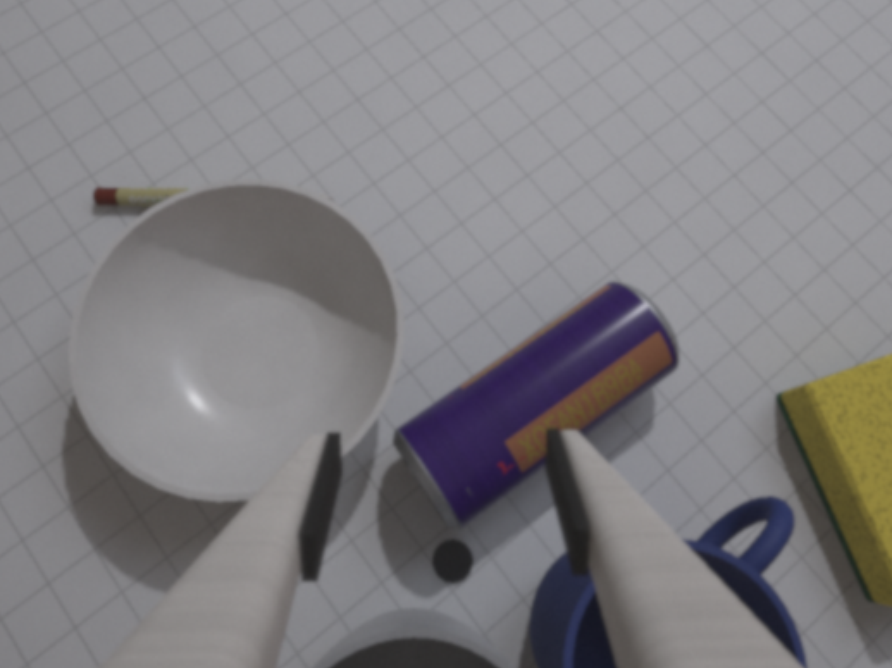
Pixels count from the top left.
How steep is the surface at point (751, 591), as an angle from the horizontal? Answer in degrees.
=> 89
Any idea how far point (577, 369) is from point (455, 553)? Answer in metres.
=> 0.11
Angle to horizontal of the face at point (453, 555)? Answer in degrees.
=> 0
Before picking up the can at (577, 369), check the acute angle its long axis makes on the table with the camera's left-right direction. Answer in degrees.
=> 35
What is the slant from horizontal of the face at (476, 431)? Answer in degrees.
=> 9
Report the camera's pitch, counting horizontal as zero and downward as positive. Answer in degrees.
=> 77
